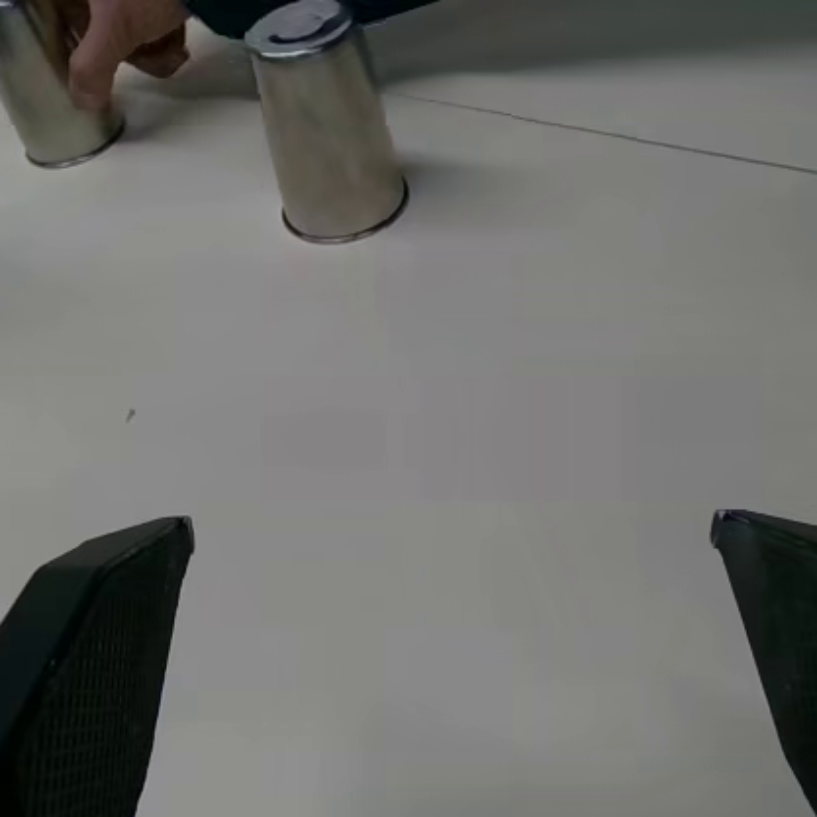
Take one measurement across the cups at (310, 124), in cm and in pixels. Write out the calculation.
True size ≈ 4.8 cm
Edge pixels: (267, 137), (380, 105)
Size in the image = √((380 - 267)² + (137 - 105)²) = 117 px
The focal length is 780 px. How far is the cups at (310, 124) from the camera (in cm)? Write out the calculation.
Depth = focal length × true size / size in the image = 780 × 4.8 / 117 = 32.0 cm
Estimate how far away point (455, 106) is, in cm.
38.5
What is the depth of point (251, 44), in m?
0.293
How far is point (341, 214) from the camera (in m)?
0.331
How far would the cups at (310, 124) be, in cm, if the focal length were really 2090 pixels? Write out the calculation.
Depth = focal length × true size / size in the image = 2090 × 4.8 / 117 = 85.7 cm
